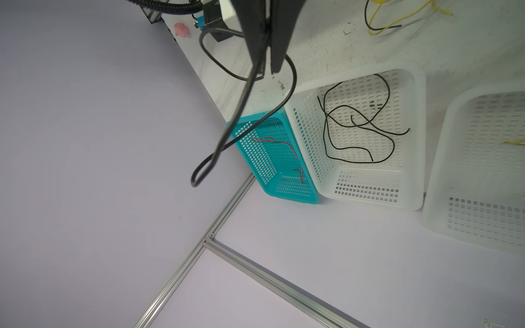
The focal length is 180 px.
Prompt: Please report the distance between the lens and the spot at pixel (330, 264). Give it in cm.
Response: 52.5 cm.

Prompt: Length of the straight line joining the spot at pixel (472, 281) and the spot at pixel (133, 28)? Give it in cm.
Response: 112.0 cm.

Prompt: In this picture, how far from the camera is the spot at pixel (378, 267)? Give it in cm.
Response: 46.8 cm.

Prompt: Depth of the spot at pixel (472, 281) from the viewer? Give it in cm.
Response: 38.1 cm.

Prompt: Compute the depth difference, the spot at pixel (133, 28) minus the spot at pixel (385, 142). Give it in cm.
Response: 14.6 cm.

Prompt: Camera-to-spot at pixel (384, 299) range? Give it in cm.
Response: 41.9 cm.

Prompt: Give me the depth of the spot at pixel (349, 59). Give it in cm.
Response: 40.7 cm.

